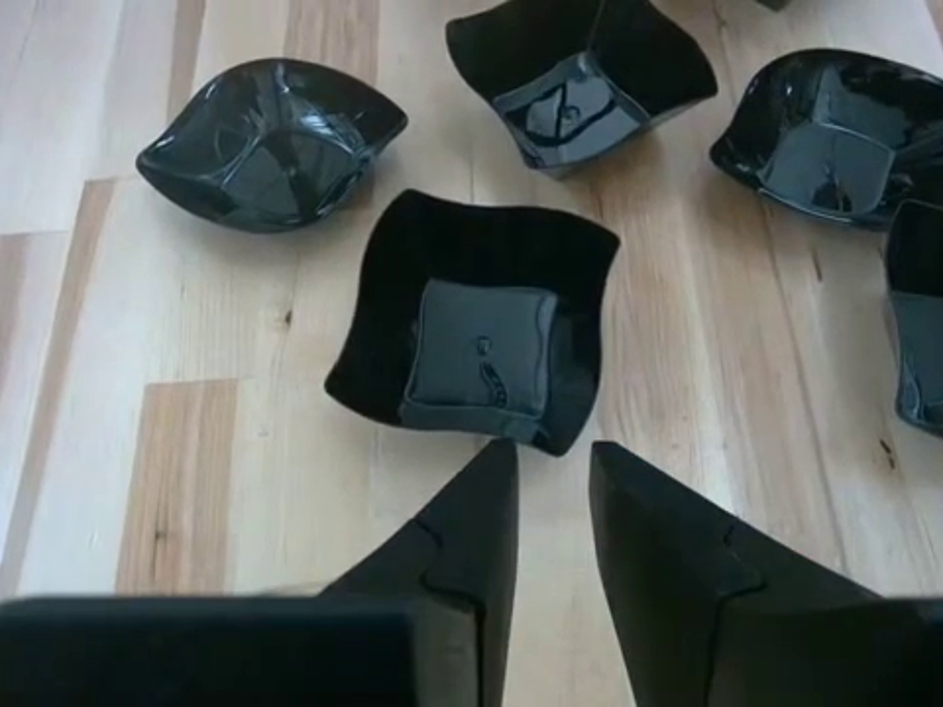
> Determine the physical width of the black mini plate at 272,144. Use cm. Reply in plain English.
The black mini plate at 272,144 measures 8.3 cm across.
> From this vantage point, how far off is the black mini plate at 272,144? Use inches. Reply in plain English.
The black mini plate at 272,144 lies at roughly 10.3 in from the camera.
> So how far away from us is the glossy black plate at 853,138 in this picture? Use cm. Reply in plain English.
From where the picture was taken, the glossy black plate at 853,138 is about 25.4 cm away.
